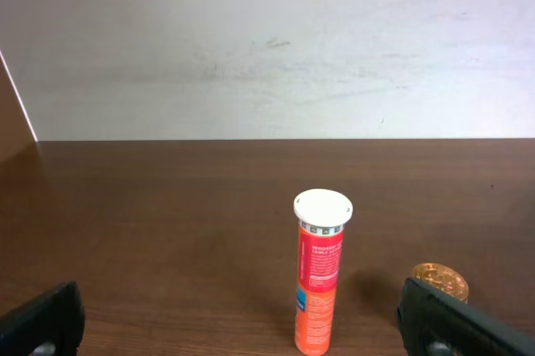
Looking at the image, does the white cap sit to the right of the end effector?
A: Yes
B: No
A
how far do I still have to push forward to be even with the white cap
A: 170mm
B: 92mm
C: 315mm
B
